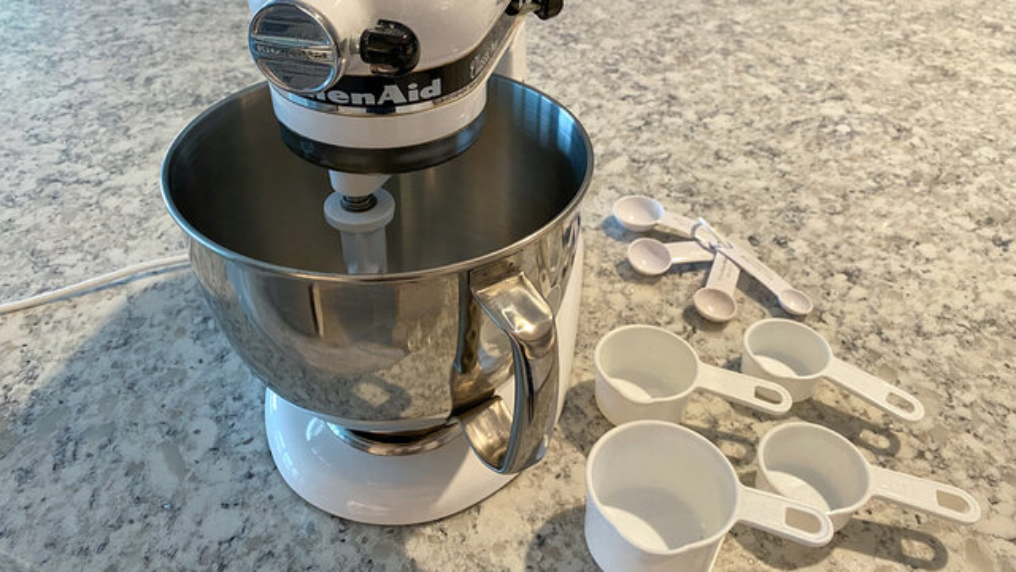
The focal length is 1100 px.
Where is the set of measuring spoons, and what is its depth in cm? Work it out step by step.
Location: (700, 251)
Edge pixels: (615, 212), (805, 315)
Size in pixels = sqrt((805 - 615)^2 + (315 - 212)^2) = 216 px
Actual size ≈ 16.7 cm
Distance from the camera = focal length * actual size / size in pixels = 1100 * 16.7 / 216 = 85.0 cm
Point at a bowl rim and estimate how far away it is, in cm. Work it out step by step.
Location: (375, 275)
Edge pixels: (169, 208), (578, 205)
Size in pixels = sqrt((578 - 169)^2 + (208 - 205)^2) = 409 px
Actual size ≈ 20.2 cm
Distance from the camera = focal length * actual size / size in pixels = 1100 * 20.2 / 409 = 54.3 cm
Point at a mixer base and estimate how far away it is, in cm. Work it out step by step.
Location: (373, 472)
Edge pixels: (269, 444), (484, 498)
Size in pixels = sqrt((484 - 269)^2 + (498 - 444)^2) = 222 px
Actual size ≈ 13.5 cm
Distance from the camera = focal length * actual size / size in pixels = 1100 * 13.5 / 222 = 66.9 cm
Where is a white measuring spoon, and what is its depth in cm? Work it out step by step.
Location: (769, 280)
Edge pixels: (716, 243), (810, 312)
Size in pixels = sqrt((810 - 716)^2 + (312 - 243)^2) = 117 px
Actual size ≈ 8.6 cm
Distance from the camera = focal length * actual size / size in pixels = 1100 * 8.6 / 117 = 80.9 cm
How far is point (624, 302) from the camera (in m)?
0.812
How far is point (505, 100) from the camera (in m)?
0.711
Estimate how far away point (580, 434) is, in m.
0.712
